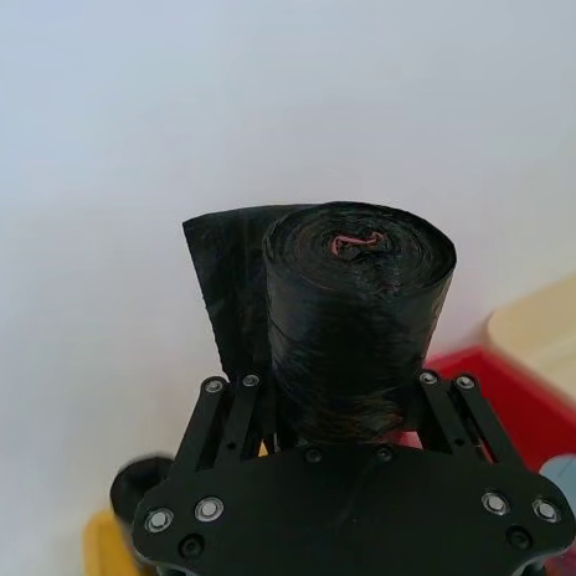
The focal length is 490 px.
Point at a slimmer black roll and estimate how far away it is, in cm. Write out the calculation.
Position in the image: (360, 273)
Opposite edges: (268, 322), (435, 322)
Size in pixels = 435 - 268 = 167 px
Actual size ≈ 4.6 cm
Distance = focal length * actual size / size in pixels = 490 * 4.6 / 167 = 13.5 cm
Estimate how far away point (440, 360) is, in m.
0.45
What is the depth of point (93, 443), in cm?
32.9
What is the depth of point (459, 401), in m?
0.15
